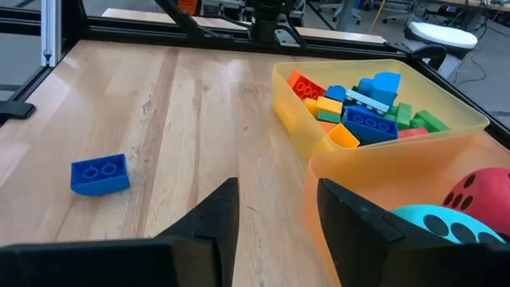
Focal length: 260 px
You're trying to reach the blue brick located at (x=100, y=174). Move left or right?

Left, that's it.

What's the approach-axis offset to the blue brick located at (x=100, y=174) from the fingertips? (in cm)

12.5 cm from the fingertips.

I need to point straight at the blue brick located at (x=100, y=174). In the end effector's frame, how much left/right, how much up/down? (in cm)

The gripper should go 16.2 cm to the left and 5.8 cm down.

